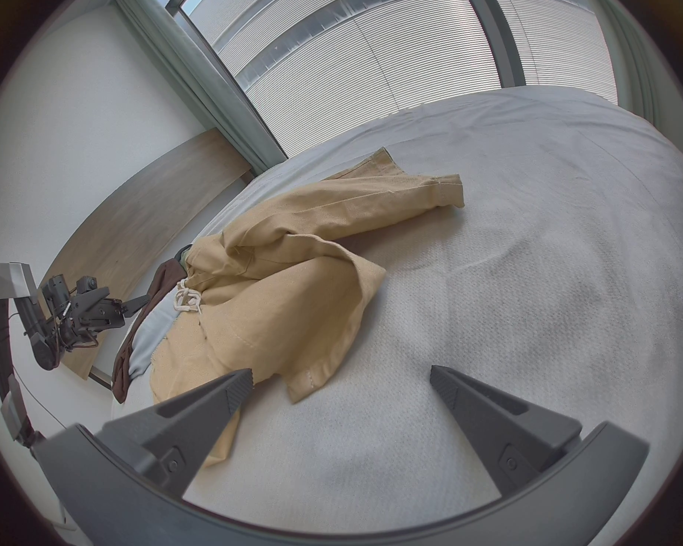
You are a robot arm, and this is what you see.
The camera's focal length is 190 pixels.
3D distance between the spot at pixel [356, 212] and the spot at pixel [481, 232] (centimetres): 8.7
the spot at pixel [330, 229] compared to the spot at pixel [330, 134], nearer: spot at pixel [330, 229]
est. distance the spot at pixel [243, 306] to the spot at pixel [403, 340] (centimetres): 9.8
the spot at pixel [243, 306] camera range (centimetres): 11.1
